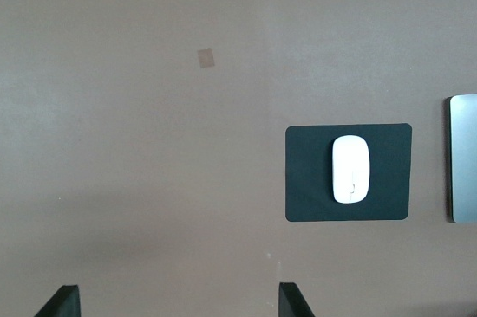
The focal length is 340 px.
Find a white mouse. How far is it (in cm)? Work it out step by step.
Location: (350, 151)
Opposite edges: (351, 135), (351, 203)
Size in the image = 203 − 135 = 68 px
Actual size ≈ 11.1 cm
Depth = focal length × actual size ÷ size in the image = 340 × 11.1 ÷ 68 = 55.5 cm
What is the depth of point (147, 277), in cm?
59.3
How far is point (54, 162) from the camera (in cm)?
57.4
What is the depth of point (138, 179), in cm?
57.2
